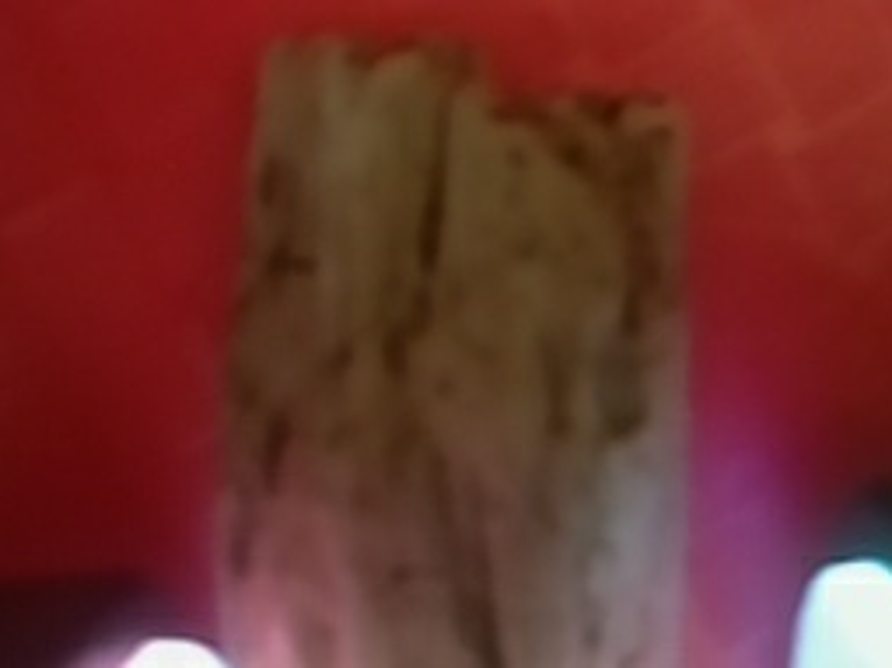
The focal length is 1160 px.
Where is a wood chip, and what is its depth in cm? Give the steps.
Pixel: (459, 571)
Edge pixels: (220, 553), (685, 544)
Span in pixels = sqrt((685 - 220)^2 + (553 - 544)^2) = 465 px
Real span: about 2.1 cm
Depth = focal length * real span / span in pixels = 1160 * 2.1 / 465 = 5.2 cm
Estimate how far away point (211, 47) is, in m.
0.061
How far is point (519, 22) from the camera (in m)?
0.062
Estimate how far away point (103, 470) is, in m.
0.061
